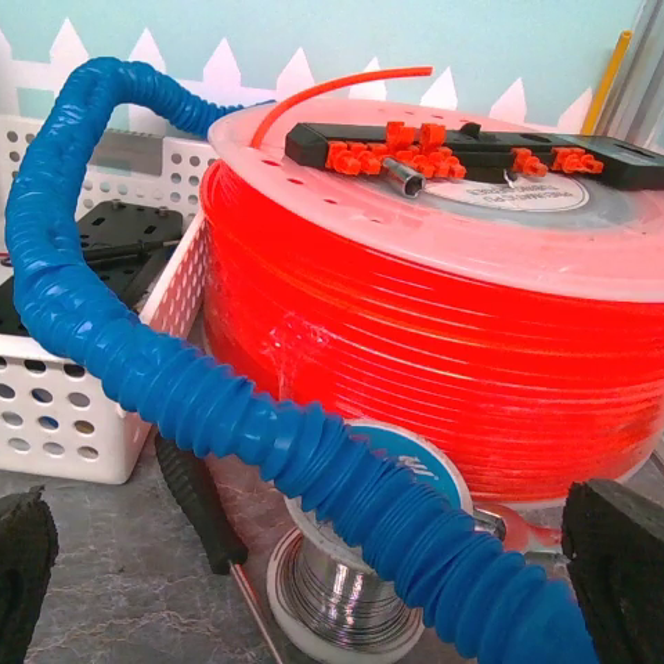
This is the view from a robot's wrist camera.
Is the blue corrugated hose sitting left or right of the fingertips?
The lateral correction needed for the blue corrugated hose is to the right.
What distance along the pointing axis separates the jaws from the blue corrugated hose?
The axial distance from the jaws to the blue corrugated hose is 0.010 meters.
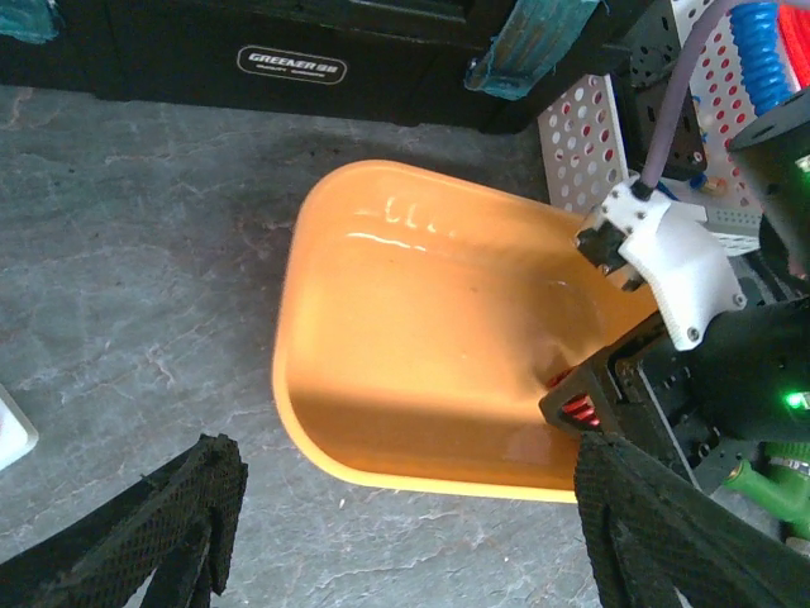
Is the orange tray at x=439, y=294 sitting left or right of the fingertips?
The lateral correction needed for the orange tray is to the right.
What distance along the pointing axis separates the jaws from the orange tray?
The axial distance from the jaws to the orange tray is 0.226 meters.
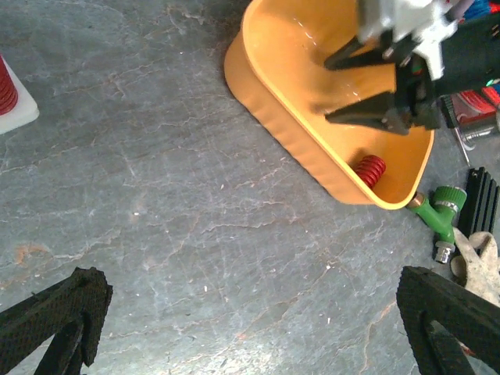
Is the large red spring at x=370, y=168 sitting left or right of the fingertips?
The lateral correction needed for the large red spring at x=370, y=168 is to the right.
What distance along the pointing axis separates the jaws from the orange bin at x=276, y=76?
The axial distance from the jaws to the orange bin is 0.285 meters.
